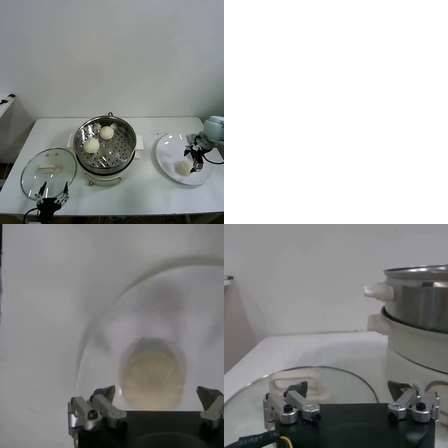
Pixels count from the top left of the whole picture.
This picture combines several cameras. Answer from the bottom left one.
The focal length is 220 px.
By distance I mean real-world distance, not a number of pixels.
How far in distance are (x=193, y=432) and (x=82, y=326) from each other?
200 mm

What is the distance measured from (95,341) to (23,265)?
13.9 cm

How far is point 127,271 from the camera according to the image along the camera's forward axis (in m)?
0.29

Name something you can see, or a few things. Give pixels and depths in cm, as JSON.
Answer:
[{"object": "baozi", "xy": [152, 373], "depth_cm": 27.6}]

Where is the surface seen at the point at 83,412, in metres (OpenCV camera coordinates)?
(-0.019, 0.053, 0.153)

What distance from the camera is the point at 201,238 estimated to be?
0.28 meters

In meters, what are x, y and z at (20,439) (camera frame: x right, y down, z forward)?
(-0.119, 0.137, 0.304)

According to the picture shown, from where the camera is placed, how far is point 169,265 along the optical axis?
282mm

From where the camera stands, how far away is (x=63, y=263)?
298 mm

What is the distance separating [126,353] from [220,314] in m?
0.13

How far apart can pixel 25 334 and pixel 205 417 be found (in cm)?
24.7

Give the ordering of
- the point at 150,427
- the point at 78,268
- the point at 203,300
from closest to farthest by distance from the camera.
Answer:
the point at 150,427 → the point at 203,300 → the point at 78,268

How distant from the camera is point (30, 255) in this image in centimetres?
30.4

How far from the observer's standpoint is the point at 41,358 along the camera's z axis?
0.30m

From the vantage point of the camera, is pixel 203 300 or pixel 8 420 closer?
pixel 203 300

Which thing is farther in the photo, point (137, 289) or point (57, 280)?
point (57, 280)

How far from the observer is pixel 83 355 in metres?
0.28

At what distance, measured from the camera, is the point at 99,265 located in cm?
29.3
